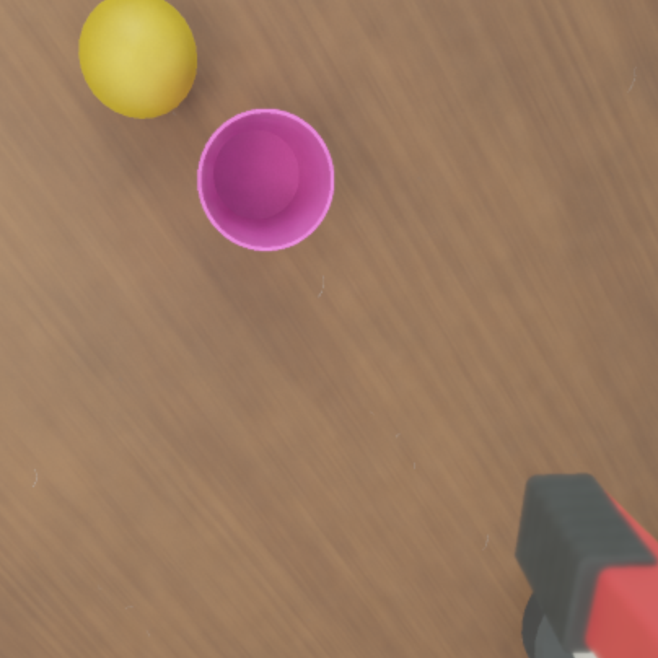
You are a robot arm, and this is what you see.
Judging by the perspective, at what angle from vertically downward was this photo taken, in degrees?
16 degrees.

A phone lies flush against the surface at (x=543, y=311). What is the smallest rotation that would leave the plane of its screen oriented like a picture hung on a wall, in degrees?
90 degrees.

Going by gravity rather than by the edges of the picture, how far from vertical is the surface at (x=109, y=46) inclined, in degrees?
67 degrees.

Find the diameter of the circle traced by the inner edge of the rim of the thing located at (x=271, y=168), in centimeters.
4.5 centimeters.

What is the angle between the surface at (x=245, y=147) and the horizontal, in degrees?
0 degrees.

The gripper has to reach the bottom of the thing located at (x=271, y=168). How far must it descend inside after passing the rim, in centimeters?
5.4 centimeters.

